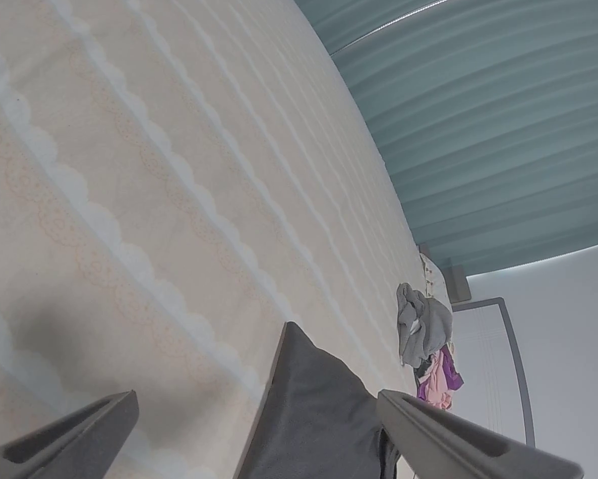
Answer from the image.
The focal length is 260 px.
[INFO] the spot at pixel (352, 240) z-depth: 45 cm
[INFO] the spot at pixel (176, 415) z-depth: 12 cm
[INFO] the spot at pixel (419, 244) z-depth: 185 cm
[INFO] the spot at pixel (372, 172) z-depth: 84 cm
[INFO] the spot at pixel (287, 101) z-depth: 39 cm
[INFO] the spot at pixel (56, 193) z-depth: 10 cm
